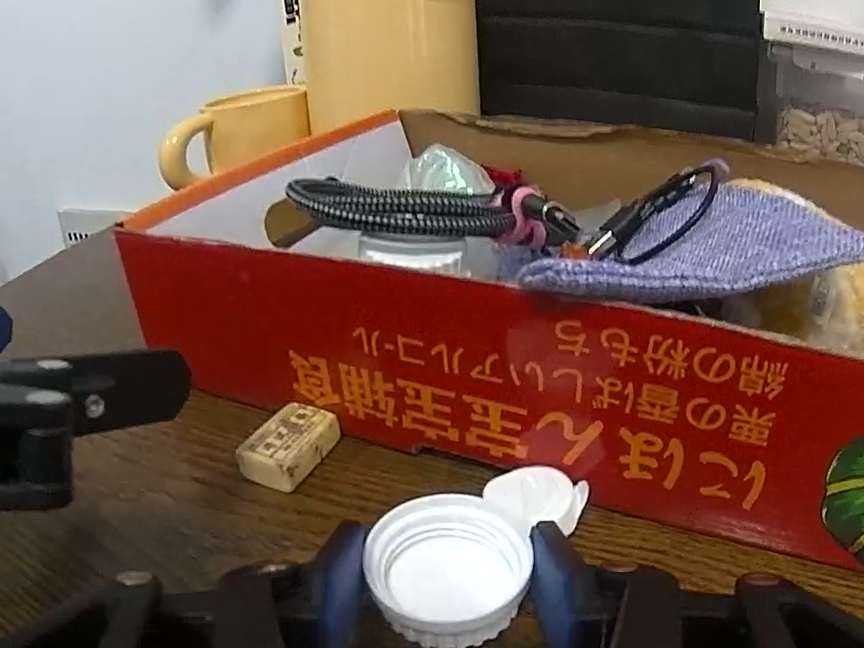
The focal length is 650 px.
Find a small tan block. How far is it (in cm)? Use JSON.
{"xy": [288, 444], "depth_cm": 20.9}
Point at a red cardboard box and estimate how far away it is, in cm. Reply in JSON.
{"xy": [623, 391], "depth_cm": 16.4}
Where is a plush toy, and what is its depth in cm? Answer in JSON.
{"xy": [851, 295], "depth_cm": 16.7}
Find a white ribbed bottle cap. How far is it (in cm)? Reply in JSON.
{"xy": [446, 571], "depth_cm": 13.2}
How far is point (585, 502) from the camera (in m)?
0.18
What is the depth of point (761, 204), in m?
0.19
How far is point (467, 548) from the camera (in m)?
0.14
